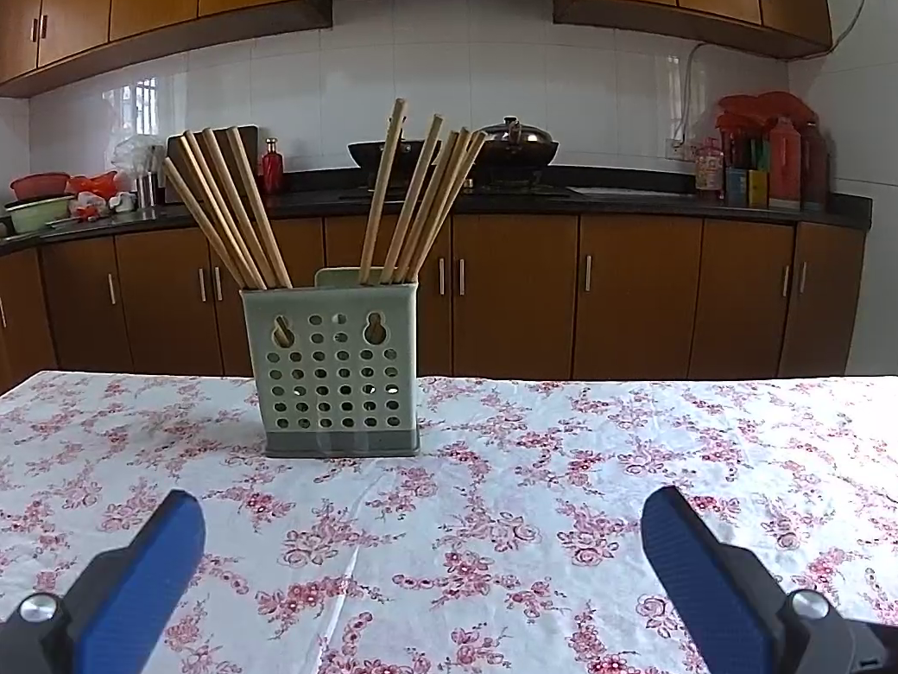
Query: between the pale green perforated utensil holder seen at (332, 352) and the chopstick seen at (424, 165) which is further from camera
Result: the pale green perforated utensil holder
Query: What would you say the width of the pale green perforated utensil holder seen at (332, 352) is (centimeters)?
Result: 12.3 centimeters
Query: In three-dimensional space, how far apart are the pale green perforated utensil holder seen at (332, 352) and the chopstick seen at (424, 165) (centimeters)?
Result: 15.1 centimeters
